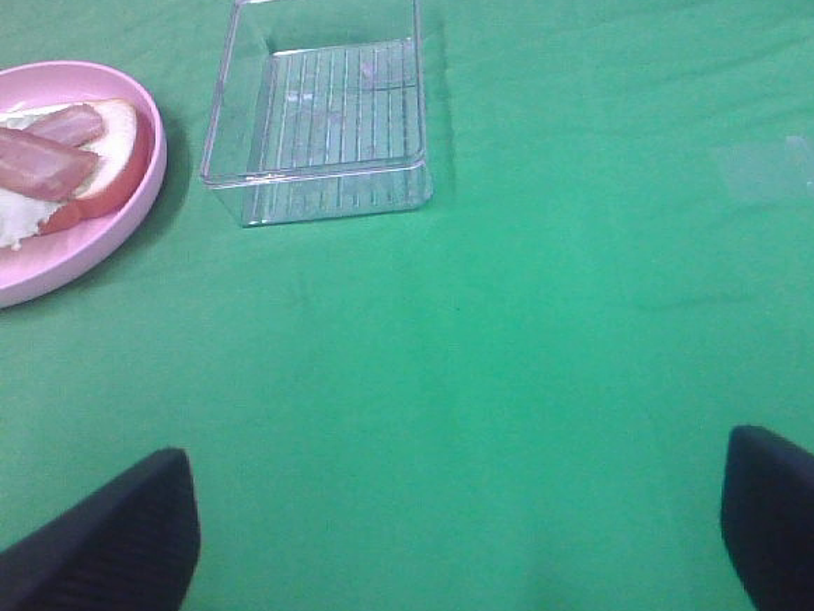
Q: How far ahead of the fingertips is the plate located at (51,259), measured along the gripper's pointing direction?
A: 12.3 inches
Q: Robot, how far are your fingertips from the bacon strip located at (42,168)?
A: 16.5 inches
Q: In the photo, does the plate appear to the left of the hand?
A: yes
